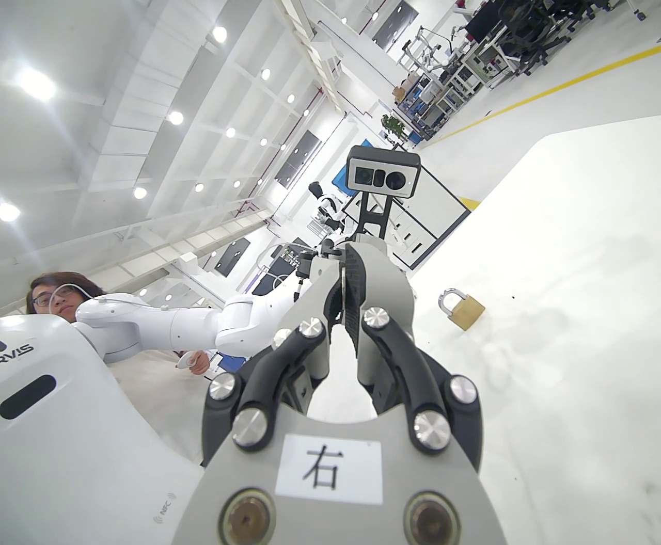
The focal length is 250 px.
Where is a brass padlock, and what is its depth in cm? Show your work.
Location: (465, 315)
Opposite edges: (449, 319), (468, 295)
Size in the image = √((468 - 449)² + (319 - 295)²) = 31 px
True size ≈ 4.3 cm
Distance = focal length · true size / size in the image = 250 · 4.3 / 31 = 34.7 cm
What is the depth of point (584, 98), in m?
1.763
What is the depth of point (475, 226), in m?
0.499
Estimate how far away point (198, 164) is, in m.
4.458
